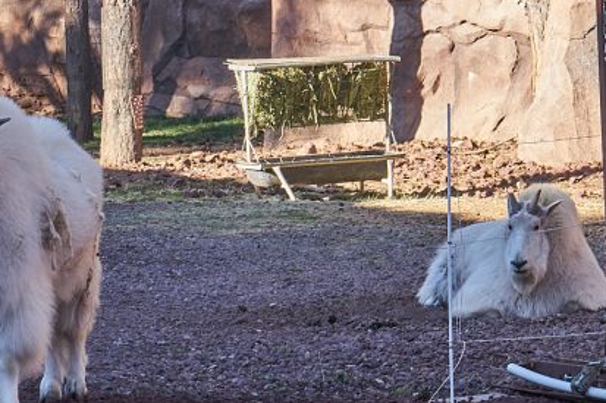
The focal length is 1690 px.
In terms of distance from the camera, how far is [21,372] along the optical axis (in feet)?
22.3

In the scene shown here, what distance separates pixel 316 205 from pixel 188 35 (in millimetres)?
11879

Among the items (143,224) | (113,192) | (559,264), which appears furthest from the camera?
(113,192)

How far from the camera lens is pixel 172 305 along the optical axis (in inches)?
402

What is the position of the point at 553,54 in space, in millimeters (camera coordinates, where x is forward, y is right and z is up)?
(16904, 2526, 1476)

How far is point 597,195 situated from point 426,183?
6.75ft

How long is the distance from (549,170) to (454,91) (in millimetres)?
3854

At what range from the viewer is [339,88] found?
17.4 m

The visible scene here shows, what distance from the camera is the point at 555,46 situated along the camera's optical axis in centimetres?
1687

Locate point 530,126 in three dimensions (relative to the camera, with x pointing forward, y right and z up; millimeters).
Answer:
(17137, 2315, 762)

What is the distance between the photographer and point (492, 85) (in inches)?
788

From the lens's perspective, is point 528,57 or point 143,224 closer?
point 143,224

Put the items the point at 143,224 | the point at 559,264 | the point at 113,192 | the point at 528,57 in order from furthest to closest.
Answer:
the point at 528,57
the point at 113,192
the point at 143,224
the point at 559,264

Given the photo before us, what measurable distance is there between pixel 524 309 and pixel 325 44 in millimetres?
12664

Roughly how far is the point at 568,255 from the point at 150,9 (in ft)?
56.9

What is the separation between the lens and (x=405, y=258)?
11.8 metres

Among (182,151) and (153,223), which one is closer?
(153,223)

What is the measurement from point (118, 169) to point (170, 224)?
16.2 feet

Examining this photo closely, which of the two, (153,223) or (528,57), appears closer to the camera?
(153,223)

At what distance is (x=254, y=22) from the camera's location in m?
26.4

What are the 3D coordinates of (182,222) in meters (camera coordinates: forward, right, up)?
(14.13, -1.01, -0.17)

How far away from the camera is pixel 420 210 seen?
14.6m

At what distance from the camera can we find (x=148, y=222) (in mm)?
14165
